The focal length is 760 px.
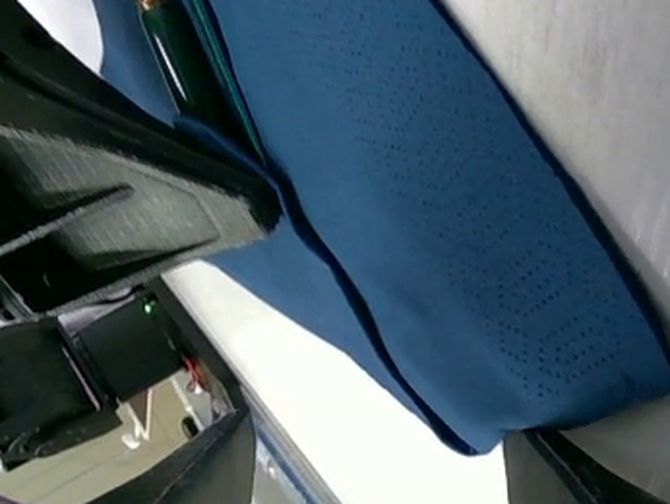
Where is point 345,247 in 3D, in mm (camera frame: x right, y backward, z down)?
(3, -186, -1)

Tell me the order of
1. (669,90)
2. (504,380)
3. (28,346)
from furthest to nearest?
(28,346), (504,380), (669,90)

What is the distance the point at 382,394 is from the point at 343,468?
4.60 inches

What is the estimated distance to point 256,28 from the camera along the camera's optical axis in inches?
6.80

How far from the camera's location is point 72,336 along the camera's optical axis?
20.23 inches

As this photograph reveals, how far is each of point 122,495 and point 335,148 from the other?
0.304ft

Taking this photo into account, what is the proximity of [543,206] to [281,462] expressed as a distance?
39.1 centimetres

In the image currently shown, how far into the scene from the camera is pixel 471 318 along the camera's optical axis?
15.3 centimetres

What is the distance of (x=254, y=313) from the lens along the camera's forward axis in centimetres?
33.9

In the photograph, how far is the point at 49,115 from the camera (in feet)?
0.646

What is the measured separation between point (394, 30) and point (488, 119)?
2.4 cm

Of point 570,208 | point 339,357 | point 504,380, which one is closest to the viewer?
point 570,208

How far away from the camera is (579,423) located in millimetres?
143

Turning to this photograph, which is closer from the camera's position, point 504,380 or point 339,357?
point 504,380

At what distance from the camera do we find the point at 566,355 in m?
0.134

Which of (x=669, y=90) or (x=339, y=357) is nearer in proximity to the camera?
(x=669, y=90)

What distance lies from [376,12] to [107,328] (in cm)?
42.3

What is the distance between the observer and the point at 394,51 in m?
0.137

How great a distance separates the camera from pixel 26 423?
0.475 metres

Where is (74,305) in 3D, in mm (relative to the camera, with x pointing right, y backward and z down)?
(-76, -223, 16)

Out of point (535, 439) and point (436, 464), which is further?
point (436, 464)

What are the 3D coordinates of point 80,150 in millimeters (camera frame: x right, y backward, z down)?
(-64, -196, -25)
